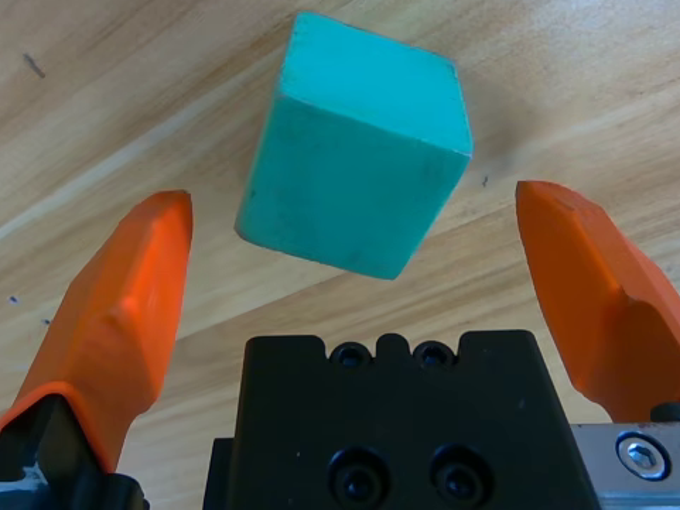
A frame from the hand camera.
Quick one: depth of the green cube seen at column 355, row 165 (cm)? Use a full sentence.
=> Looking through the camera, the green cube seen at column 355, row 165 is about 11.0 centimetres away.
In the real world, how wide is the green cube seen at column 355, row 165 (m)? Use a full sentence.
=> The span of the green cube seen at column 355, row 165 from edge to edge is 0.040 metres.
